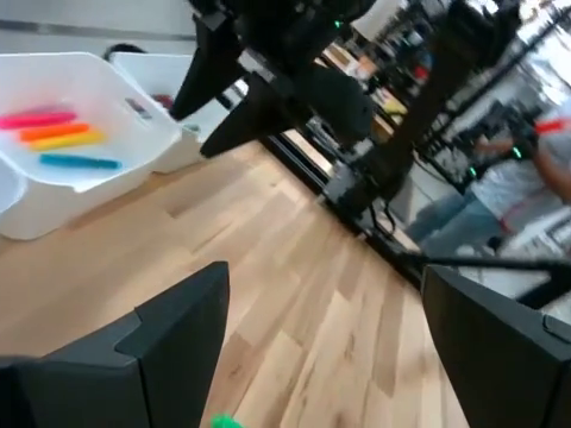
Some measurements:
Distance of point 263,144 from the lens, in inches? Around 29.4 in.
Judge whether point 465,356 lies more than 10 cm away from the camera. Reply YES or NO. NO.
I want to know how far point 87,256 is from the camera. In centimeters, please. Around 35.7 cm.
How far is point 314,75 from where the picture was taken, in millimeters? Around 248 mm.
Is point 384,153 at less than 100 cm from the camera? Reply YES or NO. YES.
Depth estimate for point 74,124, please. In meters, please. Around 0.445 m.
